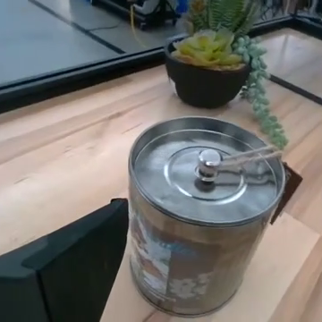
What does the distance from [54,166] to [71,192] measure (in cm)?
3.4

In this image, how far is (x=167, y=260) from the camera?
141 mm

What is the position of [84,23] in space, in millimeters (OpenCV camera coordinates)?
(-738, -1358, 3022)

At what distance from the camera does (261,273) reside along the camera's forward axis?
191 mm

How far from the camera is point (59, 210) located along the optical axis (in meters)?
0.23

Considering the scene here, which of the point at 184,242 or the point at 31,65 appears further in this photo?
the point at 31,65

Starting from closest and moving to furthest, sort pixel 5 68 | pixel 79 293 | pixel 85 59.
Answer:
pixel 79 293 → pixel 5 68 → pixel 85 59

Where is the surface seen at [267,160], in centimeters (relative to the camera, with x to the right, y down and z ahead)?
(5.6, 0.0, 14.6)

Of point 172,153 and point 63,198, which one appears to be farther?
point 63,198

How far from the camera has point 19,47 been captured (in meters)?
2.47

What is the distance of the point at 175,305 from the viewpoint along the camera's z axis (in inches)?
6.50

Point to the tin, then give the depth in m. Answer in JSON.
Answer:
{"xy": [206, 215], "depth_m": 0.122}

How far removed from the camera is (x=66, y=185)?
0.801ft

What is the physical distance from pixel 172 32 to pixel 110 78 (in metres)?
2.99

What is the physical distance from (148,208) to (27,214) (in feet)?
0.43

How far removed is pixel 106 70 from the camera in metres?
0.37

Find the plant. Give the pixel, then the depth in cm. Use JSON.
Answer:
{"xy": [211, 53], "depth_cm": 29.0}

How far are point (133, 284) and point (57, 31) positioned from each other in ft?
9.99

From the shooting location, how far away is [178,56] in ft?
1.00
